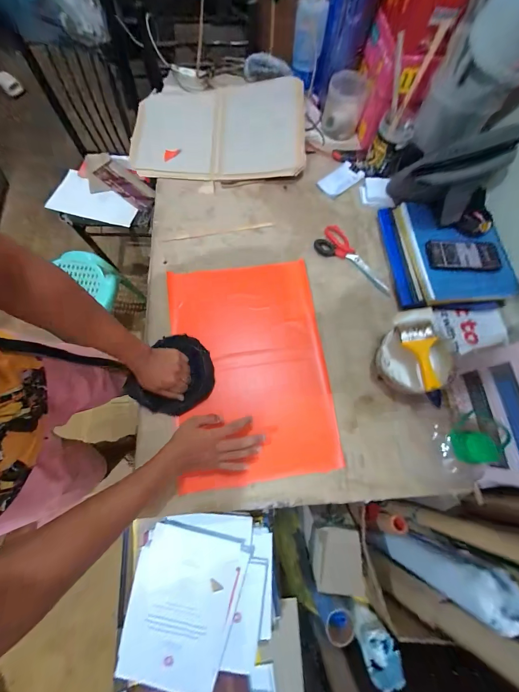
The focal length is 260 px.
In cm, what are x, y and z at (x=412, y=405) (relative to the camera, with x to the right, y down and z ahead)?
(32.1, 12.5, 55.3)

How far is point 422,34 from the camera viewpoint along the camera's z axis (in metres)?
0.582

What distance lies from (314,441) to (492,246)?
63.4cm

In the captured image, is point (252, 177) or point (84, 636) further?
point (84, 636)

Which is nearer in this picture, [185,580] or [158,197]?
[185,580]

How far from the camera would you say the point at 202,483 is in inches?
20.19

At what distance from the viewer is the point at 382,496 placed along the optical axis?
1.689ft

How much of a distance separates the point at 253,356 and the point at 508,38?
72.3cm

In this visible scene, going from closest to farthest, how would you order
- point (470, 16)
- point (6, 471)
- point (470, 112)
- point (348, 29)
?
point (6, 471) → point (470, 16) → point (470, 112) → point (348, 29)

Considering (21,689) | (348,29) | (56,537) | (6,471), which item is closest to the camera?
(56,537)

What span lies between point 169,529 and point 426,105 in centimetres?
117.7

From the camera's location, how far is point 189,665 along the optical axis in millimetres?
562

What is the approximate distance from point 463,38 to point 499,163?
0.820 ft

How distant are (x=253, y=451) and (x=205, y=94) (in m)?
1.076

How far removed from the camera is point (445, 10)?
53.7cm

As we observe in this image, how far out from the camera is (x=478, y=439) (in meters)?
0.445

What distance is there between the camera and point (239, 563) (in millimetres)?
612

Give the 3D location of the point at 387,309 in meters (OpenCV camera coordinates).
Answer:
(0.309, -0.089, 0.641)

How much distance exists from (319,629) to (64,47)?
1953 mm

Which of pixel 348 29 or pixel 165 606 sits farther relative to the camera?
pixel 348 29

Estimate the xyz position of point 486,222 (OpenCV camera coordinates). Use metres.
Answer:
(0.543, -0.295, 0.633)

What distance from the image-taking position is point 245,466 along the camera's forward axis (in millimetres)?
493

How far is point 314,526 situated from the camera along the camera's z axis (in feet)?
2.088
